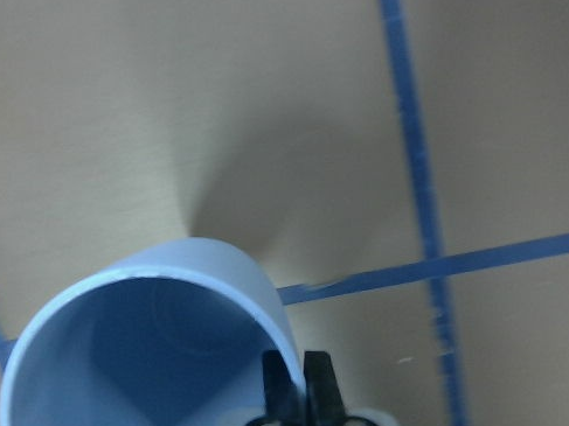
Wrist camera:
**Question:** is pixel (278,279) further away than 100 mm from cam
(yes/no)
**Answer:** Yes

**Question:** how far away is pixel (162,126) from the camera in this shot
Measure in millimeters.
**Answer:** Approximately 266 mm

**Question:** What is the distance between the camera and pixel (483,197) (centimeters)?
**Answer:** Approximately 26.5 cm

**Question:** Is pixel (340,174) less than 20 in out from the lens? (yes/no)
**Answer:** Yes

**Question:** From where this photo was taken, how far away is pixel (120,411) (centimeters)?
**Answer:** Approximately 20.4 cm

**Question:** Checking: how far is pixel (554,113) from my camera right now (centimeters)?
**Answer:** Approximately 25.5 cm

